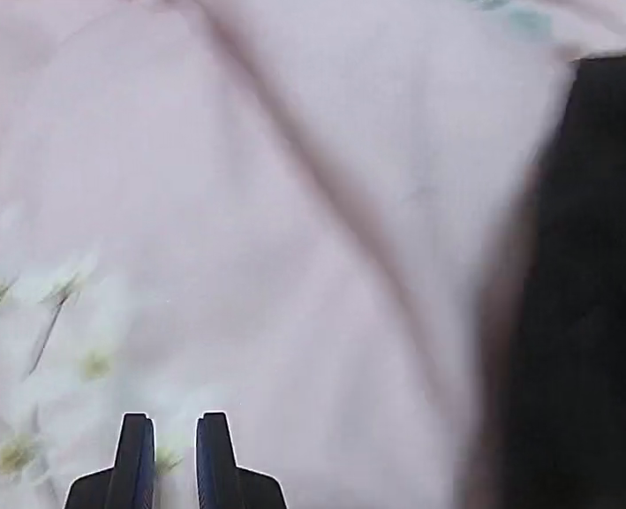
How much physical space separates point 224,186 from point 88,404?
0.312 ft

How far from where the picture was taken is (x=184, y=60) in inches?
9.43

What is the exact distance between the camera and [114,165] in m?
0.193

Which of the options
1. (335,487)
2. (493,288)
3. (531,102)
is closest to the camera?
(335,487)

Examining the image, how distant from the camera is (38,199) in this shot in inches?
6.93

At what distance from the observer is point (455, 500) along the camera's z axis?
15.2cm

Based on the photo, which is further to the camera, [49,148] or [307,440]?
[49,148]

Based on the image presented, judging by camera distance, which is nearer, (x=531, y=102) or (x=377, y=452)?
(x=377, y=452)

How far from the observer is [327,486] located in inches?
5.96

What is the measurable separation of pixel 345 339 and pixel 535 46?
0.642 ft

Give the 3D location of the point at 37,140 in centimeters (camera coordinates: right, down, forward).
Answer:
(-10.6, -4.7, 19.0)

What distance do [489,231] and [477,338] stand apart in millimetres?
38

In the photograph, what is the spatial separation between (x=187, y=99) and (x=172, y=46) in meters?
0.044

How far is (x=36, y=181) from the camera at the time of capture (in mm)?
180

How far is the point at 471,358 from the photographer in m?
0.170

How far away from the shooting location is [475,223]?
0.187 metres

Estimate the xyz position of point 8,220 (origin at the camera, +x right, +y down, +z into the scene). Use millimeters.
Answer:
(-105, -13, 168)

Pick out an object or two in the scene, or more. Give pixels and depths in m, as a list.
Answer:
- pink bed cover [98,127]: 0.202 m
